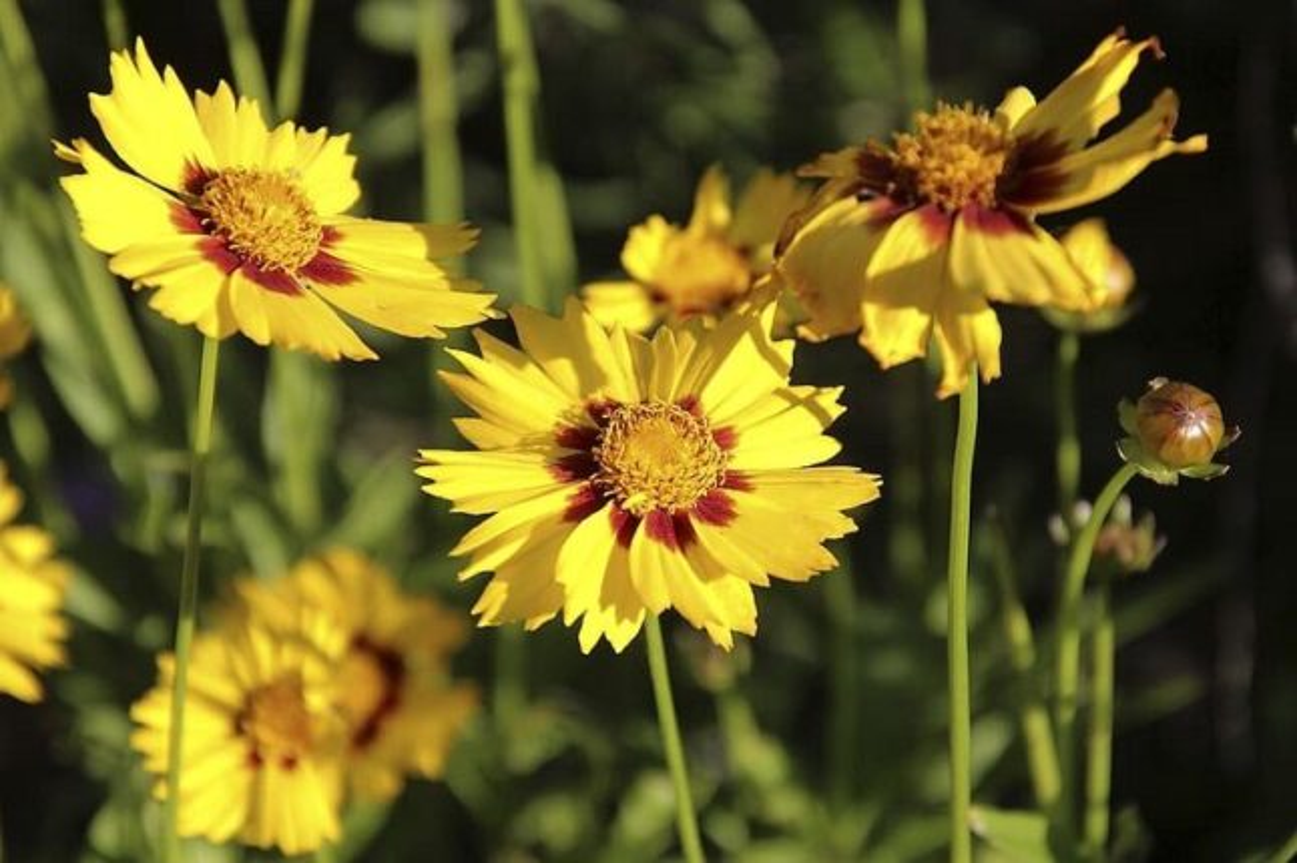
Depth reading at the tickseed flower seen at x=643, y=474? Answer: Around 10.6 inches.
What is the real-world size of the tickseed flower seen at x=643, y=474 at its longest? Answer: Around 1.9 inches.
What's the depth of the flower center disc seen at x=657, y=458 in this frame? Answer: Around 10.7 inches.
